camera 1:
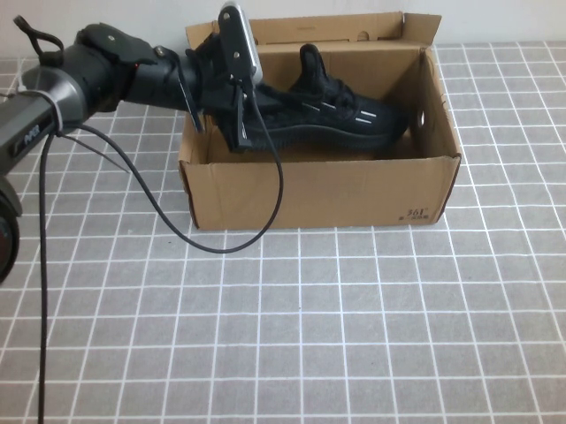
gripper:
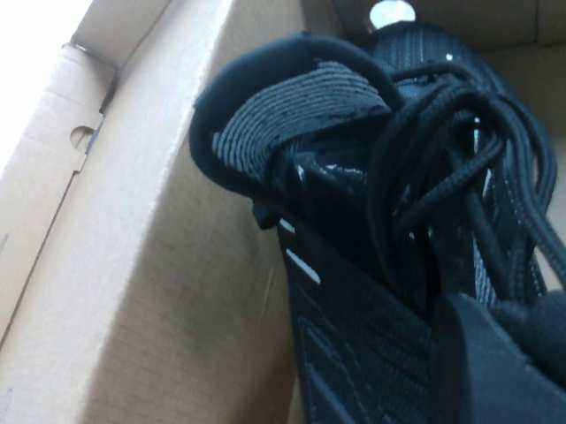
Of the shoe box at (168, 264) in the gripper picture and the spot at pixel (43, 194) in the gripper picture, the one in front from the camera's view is the shoe box at (168, 264) in the gripper picture.
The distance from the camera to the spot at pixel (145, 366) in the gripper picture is 17 cm.
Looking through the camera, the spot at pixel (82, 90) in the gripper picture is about 38 cm away.
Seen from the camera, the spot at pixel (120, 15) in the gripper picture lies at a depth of 35 cm.
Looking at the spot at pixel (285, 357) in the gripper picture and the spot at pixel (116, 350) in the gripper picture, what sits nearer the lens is the spot at pixel (116, 350) in the gripper picture.
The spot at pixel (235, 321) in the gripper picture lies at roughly 21 cm from the camera.
